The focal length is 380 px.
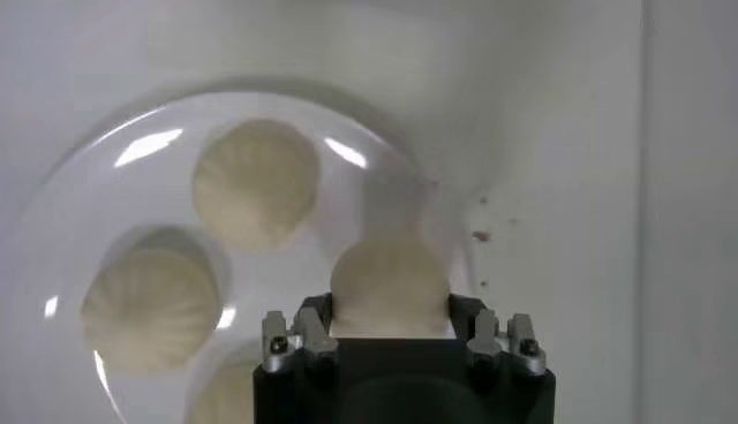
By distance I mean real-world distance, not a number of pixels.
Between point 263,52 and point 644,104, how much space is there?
13.69 inches

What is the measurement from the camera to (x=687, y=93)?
12.42 inches

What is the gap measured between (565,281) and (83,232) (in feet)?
1.402

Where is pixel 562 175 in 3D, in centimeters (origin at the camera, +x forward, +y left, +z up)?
(37.9, -19.0, 3.8)

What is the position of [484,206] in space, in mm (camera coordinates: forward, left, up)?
(361, -107, 7)

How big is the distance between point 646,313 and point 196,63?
445mm

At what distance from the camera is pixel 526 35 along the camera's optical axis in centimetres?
37.5

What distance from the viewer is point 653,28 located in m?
0.336

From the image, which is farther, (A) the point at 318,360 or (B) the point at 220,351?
(B) the point at 220,351

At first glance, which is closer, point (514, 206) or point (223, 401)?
point (223, 401)

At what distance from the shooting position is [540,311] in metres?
0.370

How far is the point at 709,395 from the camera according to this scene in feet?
1.028

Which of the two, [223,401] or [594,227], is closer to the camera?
[223,401]

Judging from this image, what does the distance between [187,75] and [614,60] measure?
39.8 centimetres

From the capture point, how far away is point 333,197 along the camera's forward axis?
1.071 ft

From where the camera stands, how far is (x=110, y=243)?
0.293 metres

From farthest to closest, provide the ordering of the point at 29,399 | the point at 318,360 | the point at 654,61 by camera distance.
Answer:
the point at 654,61, the point at 29,399, the point at 318,360

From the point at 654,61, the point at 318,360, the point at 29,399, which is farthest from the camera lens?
the point at 654,61

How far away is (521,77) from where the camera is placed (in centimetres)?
37.3

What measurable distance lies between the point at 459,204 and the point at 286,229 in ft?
0.526

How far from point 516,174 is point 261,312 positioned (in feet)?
0.882

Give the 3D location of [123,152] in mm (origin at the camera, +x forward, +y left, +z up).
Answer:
(286, 191, 47)

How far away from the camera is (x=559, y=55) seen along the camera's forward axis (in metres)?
0.381
